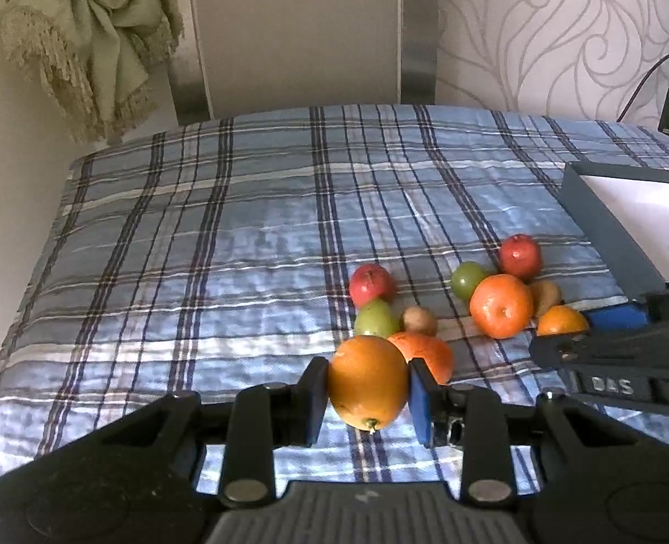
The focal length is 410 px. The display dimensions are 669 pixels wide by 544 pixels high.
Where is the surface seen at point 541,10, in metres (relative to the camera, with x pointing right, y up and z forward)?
(0.324, 0.424, 0.506)

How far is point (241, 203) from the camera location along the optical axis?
1.243 ft

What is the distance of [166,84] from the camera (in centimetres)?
52.4

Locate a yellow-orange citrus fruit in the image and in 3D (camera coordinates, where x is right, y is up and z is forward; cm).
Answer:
[368, 390], at (1.1, -3.8, 13.0)

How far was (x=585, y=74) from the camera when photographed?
1.878 ft

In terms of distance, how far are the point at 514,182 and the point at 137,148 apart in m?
0.43

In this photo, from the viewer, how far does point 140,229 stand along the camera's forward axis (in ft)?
1.19

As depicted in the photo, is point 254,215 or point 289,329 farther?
point 254,215

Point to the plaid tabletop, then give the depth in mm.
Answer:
[193, 234], 347 mm

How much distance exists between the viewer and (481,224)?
33.1cm

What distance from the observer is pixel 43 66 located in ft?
1.07

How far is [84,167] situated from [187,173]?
15.9 centimetres

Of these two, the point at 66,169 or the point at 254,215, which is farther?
the point at 66,169

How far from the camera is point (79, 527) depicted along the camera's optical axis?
0.05m

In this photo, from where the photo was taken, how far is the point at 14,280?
1.217ft

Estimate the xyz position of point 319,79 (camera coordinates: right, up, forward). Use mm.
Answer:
(-26, 276, 549)

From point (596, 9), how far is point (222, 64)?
0.62m

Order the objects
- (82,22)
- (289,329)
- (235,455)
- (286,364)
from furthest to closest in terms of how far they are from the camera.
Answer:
(82,22), (289,329), (286,364), (235,455)

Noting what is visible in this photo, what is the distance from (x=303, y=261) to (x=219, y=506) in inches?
10.14
